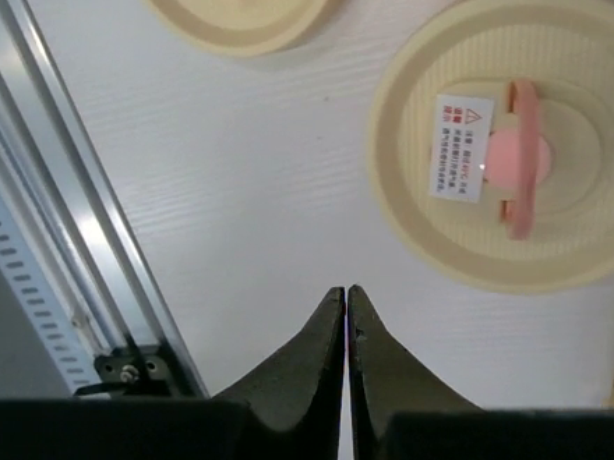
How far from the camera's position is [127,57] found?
30.7 cm

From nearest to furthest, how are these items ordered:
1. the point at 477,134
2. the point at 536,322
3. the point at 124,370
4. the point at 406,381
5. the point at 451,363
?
the point at 406,381, the point at 477,134, the point at 536,322, the point at 451,363, the point at 124,370

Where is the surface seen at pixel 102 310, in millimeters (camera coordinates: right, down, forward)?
(-146, 58, 406)

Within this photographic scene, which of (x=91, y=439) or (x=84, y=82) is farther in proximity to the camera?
(x=84, y=82)

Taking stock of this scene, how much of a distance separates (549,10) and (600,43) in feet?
0.07

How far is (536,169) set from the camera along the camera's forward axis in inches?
7.37

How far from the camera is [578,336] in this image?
0.927 feet

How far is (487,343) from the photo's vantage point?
305mm

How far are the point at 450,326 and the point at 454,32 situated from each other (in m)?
0.18

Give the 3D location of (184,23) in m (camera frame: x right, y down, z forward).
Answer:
(-0.058, -0.100, 0.268)

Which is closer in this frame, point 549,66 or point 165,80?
point 549,66

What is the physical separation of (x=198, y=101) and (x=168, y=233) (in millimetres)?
94

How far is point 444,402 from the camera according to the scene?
75 mm

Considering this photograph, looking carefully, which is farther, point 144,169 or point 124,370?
point 124,370

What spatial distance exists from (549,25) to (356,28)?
0.10 metres

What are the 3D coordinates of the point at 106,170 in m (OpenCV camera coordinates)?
(-0.123, -0.037, 0.350)

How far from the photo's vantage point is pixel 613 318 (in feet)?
0.89

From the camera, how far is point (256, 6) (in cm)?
25.4

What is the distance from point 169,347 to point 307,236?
15.4cm

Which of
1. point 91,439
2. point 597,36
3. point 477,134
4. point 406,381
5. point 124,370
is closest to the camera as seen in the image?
point 91,439

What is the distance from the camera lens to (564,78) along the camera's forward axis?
0.18 m

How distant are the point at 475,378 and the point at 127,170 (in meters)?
0.24

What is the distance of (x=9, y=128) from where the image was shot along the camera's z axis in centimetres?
36.1
